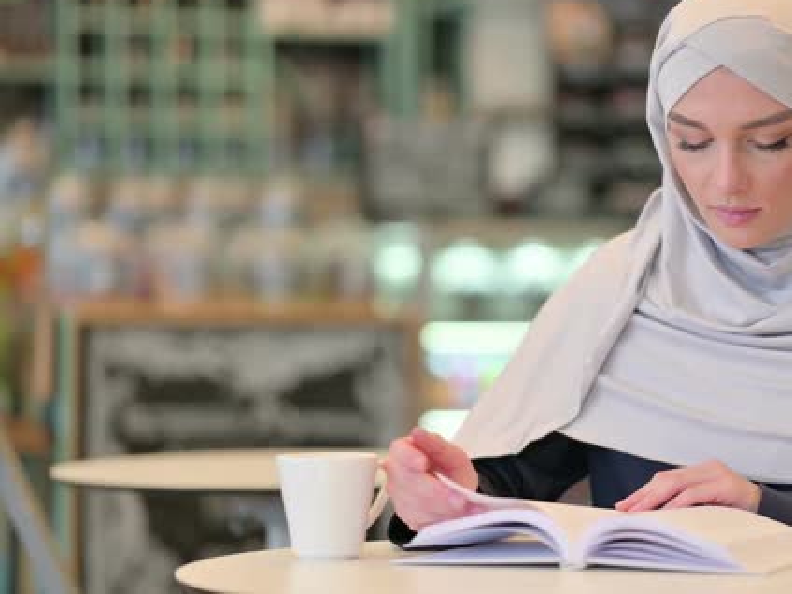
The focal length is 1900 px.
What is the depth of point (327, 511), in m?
1.61
